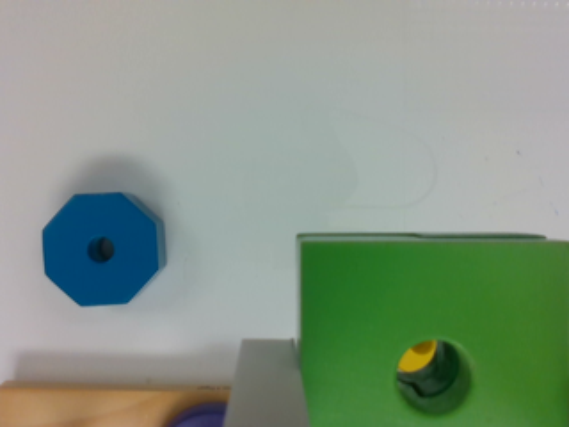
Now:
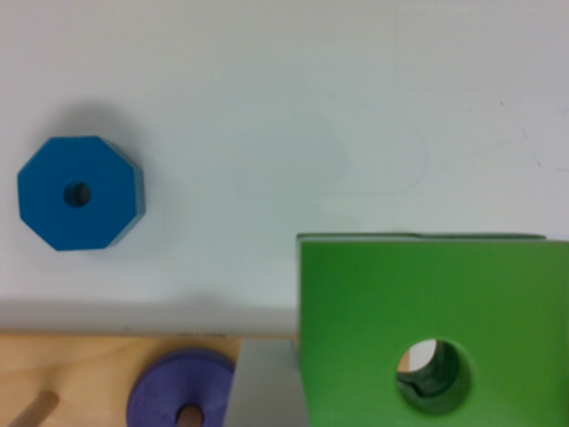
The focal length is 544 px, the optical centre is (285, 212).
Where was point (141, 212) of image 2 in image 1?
[162, 264]
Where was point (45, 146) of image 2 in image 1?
[69, 203]
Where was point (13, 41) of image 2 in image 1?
[37, 100]
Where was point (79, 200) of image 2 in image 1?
[102, 255]
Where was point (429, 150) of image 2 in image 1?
[446, 198]
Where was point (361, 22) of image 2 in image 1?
[376, 74]
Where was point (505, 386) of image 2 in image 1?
moved
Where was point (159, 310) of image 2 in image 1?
[180, 361]
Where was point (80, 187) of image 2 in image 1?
[103, 242]
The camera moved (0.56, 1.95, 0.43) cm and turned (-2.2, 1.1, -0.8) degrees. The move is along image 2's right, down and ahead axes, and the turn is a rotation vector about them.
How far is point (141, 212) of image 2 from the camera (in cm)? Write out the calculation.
Same point in image 1: (162, 264)
Lens distortion: small
Corrected for the turn = (162, 264) rotated by (2.2, -1.1, 0.8) degrees = (151, 241)
Shift in y = 241 - 212 = 29 px
Pixels from centre = 241 - 212 = 29 px
Depth = (focal length * move down - pixels from centre * move ahead) / shift = (544 * 1.95 - 29 * 0.43) / 29 = (1060.8 - 12.47) / 29 = 1048.33 / 29 = 36.1 cm
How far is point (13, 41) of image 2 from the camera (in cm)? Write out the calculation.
Same point in image 1: (37, 100)
Lens distortion: small
Corrected for the turn = (37, 100) rotated by (2.2, -1.1, 0.8) degrees = (24, 73)
Shift in y = 73 - 41 = 32 px
Pixels from centre = 73 - 212 = -139 px
Depth = (focal length * move down - pixels from centre * move ahead) / shift = (544 * 1.95 - (-139) * 0.43) / 32 = (1060.8 - (-59.77)) / 32 = 1120.57 / 32 = 35.0 cm
